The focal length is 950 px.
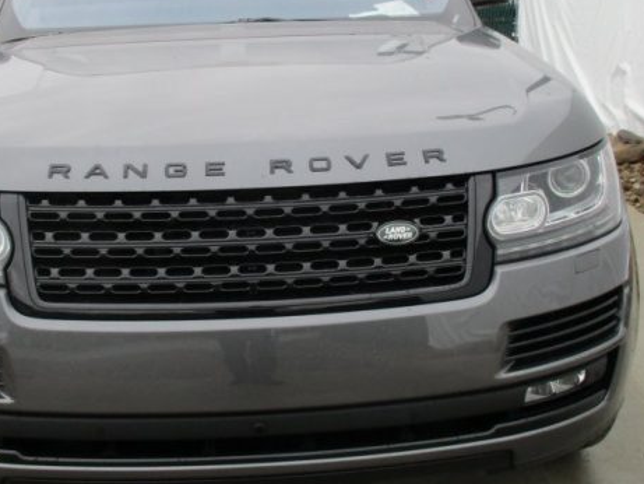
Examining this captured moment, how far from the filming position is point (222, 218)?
6.64 feet

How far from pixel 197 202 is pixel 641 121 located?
20.1 feet

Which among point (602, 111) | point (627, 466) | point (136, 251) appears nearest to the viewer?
point (136, 251)

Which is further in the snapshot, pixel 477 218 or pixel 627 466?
pixel 627 466

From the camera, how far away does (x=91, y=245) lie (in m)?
2.02

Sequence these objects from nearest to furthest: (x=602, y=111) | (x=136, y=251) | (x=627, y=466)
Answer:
(x=136, y=251), (x=627, y=466), (x=602, y=111)

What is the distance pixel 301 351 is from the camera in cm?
201

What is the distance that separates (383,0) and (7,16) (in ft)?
4.38

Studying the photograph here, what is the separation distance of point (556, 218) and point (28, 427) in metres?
1.28

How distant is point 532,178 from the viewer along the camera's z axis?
2.20 meters

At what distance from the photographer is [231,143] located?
2.05m

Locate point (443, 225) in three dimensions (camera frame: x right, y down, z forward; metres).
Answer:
(0.27, -0.04, 2.11)

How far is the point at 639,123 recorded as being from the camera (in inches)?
295

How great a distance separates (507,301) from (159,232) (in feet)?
2.54

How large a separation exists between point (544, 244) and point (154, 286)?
886 millimetres

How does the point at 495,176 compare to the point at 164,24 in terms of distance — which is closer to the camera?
the point at 495,176

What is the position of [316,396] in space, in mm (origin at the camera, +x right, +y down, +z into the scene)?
(-13, 327, 2043)

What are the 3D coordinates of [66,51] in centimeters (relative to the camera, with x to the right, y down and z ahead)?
(-78, -58, 283)

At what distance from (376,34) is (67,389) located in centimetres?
154

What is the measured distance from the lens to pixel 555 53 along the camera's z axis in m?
9.66

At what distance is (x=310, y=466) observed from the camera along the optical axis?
6.90 feet

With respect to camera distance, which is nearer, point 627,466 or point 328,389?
point 328,389

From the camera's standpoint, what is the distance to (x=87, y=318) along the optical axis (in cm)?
202
